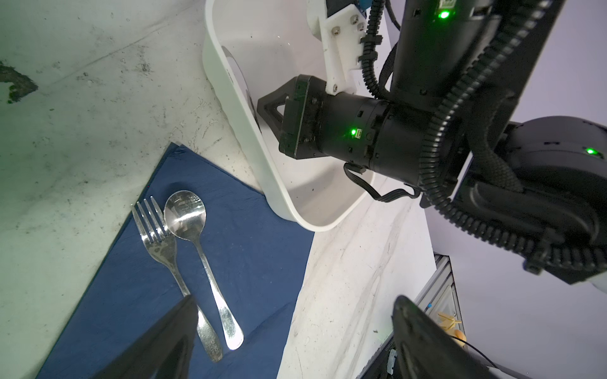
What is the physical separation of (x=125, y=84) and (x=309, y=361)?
1.179ft

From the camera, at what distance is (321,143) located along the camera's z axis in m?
0.198

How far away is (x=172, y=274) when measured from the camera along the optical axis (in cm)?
19.8

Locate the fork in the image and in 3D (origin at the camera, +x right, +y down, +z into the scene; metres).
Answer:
[162, 250], at (-0.124, 0.054, 0.195)

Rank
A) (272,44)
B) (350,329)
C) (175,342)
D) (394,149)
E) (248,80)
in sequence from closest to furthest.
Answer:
(175,342), (394,149), (248,80), (272,44), (350,329)

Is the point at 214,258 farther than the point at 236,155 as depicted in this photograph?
No

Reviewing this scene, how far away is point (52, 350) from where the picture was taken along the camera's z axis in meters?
0.153

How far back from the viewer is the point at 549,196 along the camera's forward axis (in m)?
0.104

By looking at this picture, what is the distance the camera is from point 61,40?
170mm

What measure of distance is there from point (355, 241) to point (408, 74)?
274 mm

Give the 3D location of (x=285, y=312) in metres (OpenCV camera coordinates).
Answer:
(-0.016, 0.145, 0.265)

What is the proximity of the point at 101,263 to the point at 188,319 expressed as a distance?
0.145 meters

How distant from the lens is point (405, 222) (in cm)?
46.2

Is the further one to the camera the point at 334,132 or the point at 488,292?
the point at 488,292

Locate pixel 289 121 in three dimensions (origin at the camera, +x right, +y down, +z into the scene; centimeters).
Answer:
(-0.7, -5.2, 18.5)

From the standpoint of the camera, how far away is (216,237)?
0.225 metres

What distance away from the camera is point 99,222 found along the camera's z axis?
175mm

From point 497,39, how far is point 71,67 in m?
0.290
